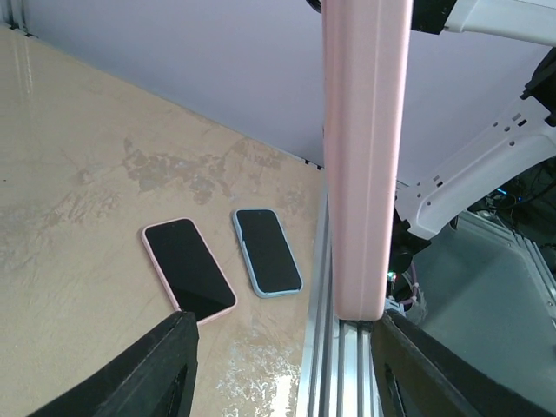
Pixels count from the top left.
<question>Depth check: is the surface at (136, 255) in front of the surface at (445, 302) from the camera's point of view?</question>
<answer>yep</answer>
<question>The surface at (486, 354) — depth in m?</question>
<answer>roughly 0.565 m</answer>
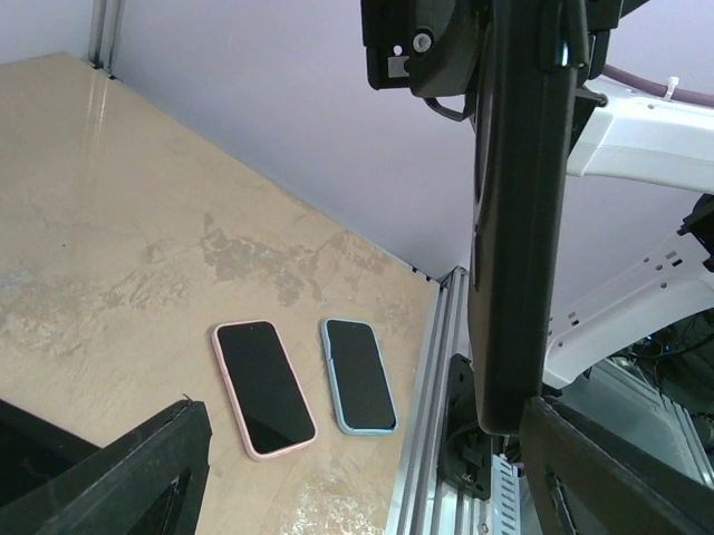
<question>Depth check: is the surface at (508, 246) in front of the surface at (198, 301) from the camera's point of view?</question>
<answer>yep</answer>
<question>The surface at (170, 326) — depth in m?</question>
<answer>roughly 0.458 m</answer>
